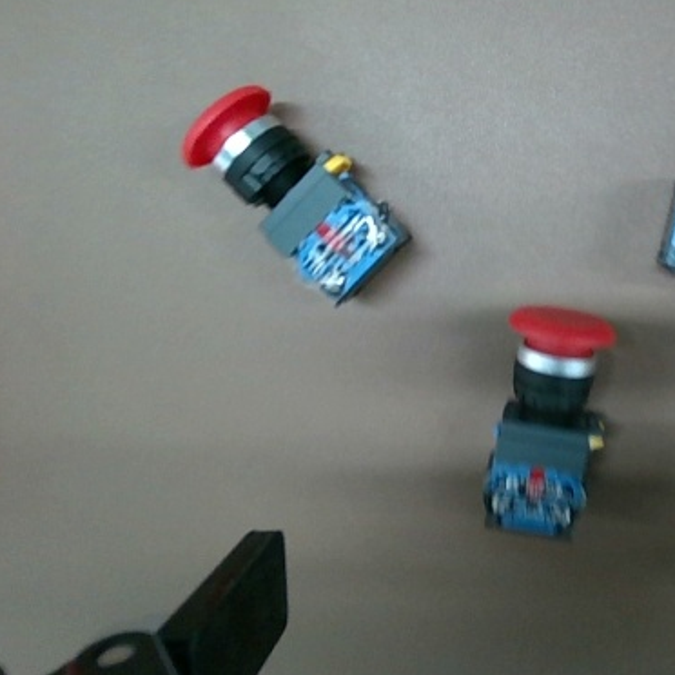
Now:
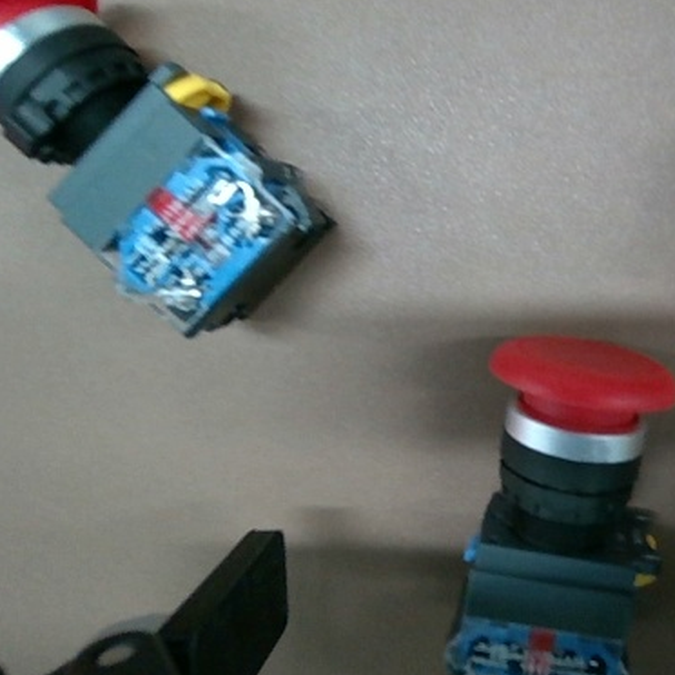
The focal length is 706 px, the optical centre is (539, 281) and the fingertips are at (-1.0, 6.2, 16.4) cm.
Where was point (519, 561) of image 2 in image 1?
[524, 430]
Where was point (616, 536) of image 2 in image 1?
[579, 419]
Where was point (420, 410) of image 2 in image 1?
[464, 351]
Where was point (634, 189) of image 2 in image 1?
[593, 217]
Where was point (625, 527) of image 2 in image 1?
[585, 415]
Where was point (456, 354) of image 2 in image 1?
[485, 317]
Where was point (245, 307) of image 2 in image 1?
[361, 289]
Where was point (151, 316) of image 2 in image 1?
[314, 295]
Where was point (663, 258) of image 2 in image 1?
[610, 259]
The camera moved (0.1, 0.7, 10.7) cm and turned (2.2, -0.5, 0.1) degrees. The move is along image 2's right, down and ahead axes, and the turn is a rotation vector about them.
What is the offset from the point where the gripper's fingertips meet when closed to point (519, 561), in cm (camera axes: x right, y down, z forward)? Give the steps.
Match in image 1: (524, 430)
Lens distortion: small
With the camera's turn undone = (524, 430) rotated by (-2.2, 0.5, -0.1) degrees = (530, 459)
Parallax in y = 459 − 561 = -102 px
Pixels from centre = 459 − 281 = 178 px
Depth = (focal length × move down − pixels from centre × move ahead) ÷ parallax = (706 × 0.7 − 178 × 10.7) ÷ (-102) = (494.2 − 1904.6) ÷ (-102) = -1410.4 ÷ (-102) = 13.8 cm
Right of the camera = (x − centre x) × depth ÷ focal length = (519 − 539) × 13.8 ÷ 706 = -0.4 cm
Down from the camera = (y − centre y) × depth ÷ focal length = (561 − 281) × 13.8 ÷ 706 = 5.5 cm
From the fingertips = (right, down, depth) − fingertips = (-0.4, 5.5, 13.8) − (-1.0, 6.2, 16.4) = (0.6, -0.7, -2.6) cm
Between the fingers? maybe
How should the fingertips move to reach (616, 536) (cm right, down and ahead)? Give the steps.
Match in image 1: (579, 419)
Lens distortion: small
With the camera's turn undone = (579, 419) rotated by (-2.2, 0.5, -0.1) degrees = (586, 447)
Parallax in y = 447 − 536 = -89 px
Pixels from centre = 447 − 281 = 166 px
Depth = (focal length × move down − pixels from centre × move ahead) ÷ parallax = (706 × 0.7 − 166 × 10.7) ÷ (-89) = (494.2 − 1776.2) ÷ (-89) = -1282 ÷ (-89) = 14.4 cm
Right of the camera = (x − centre x) × depth ÷ focal length = (616 − 539) × 14.4 ÷ 706 = 1.6 cm
Down from the camera = (y − centre y) × depth ÷ focal length = (536 − 281) × 14.4 ÷ 706 = 5.2 cm
From the fingertips = (right, down, depth) − fingertips = (1.6, 5.2, 14.4) − (-1.0, 6.2, 16.4) = (2.6, -1.0, -2.0) cm
Between the fingers? maybe
